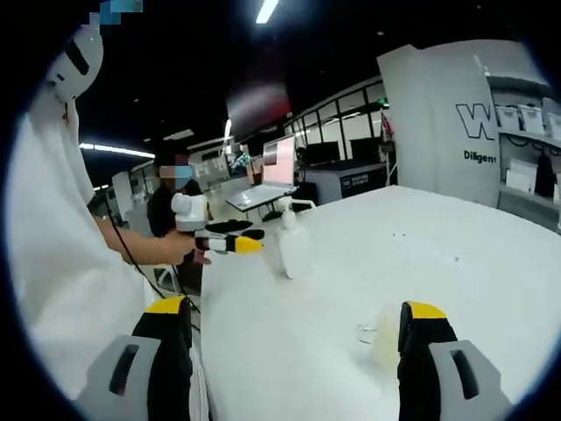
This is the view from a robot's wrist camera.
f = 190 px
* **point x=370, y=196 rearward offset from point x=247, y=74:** 30.8 cm
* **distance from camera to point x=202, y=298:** 39.8 cm
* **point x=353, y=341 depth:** 23.9 cm
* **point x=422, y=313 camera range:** 7.2 cm
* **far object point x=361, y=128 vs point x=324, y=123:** Point x=324, y=123
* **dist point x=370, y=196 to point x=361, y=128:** 345.4 cm
